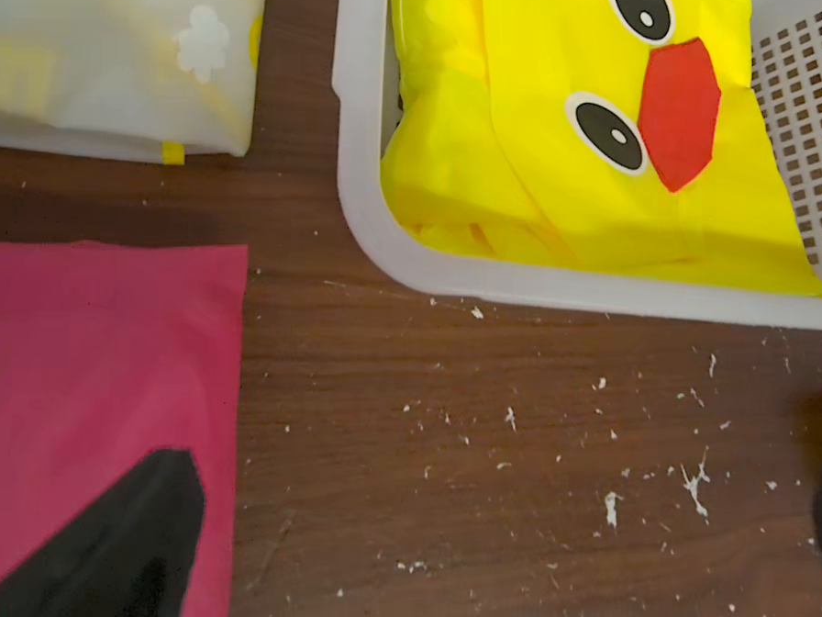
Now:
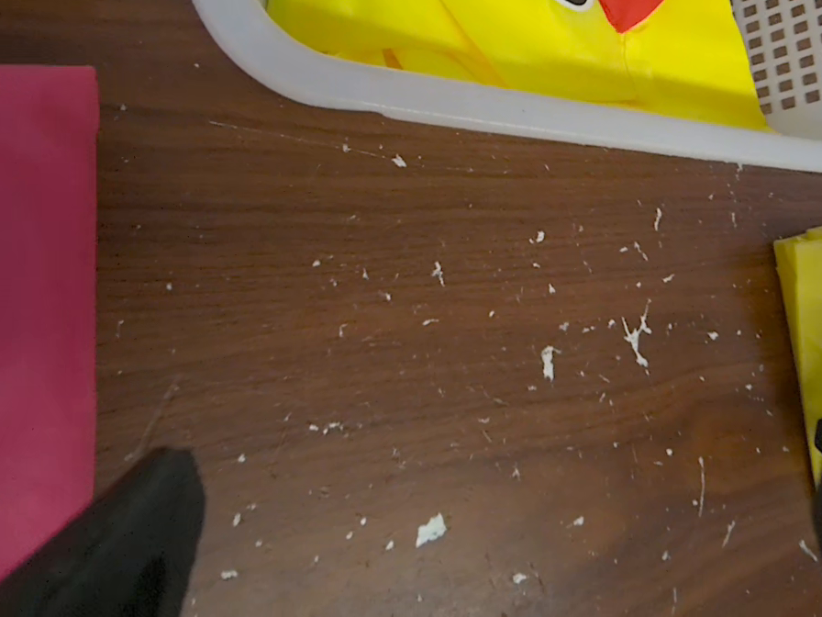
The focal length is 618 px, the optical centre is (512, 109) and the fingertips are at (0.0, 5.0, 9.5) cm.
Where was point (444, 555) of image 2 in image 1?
out of view
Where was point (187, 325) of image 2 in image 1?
[300, 464]
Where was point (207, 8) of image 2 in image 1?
[354, 219]
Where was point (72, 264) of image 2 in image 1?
[223, 414]
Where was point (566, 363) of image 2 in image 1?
[628, 509]
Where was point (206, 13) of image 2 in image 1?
[353, 223]
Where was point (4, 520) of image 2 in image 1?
out of view
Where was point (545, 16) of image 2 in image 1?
[605, 183]
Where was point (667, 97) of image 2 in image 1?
[718, 253]
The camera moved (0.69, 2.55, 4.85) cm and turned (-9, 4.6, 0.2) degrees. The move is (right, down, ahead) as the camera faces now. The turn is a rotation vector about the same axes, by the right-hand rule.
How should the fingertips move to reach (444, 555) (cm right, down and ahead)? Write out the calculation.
Match in image 1: out of view, so can't triangulate
Estimated depth ≈ 24.8 cm
Right of the camera ≈ -2.7 cm
Down from the camera ≈ 16.6 cm
Offset = (right, down, depth) − fingertips = (-2.7, 16.6, 24.8) − (0.0, 5.0, 9.5) = (-2.7, 11.6, 15.3) cm
Between the fingers? no
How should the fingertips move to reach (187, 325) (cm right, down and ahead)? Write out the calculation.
Match in image 1: (300, 464)
Lens distortion: small
Without the rotation = (300, 464) rotated by (9, -4.6, -0.2) degrees = (262, 354)
Disparity in x = 262 − 187 = 75 px
Pixels from centre = 262 − 512 = -250 px
Depth = (focal length × move right − pixels from centre × move ahead) ÷ disparity = (618 × 0.69 − (-250) × 4.85) ÷ 75 = (426.42 − (-1212.5)) ÷ 75 = 1638.92 ÷ 75 = 21.9 cm
Right of the camera ≈ -11.5 cm
Down from the camera ≈ 7.1 cm
Offset = (right, down, depth) − fingertips = (-11.5, 7.1, 21.9) − (0.0, 5.0, 9.5) = (-11.5, 2.1, 12.4) cm
Between the fingers? no
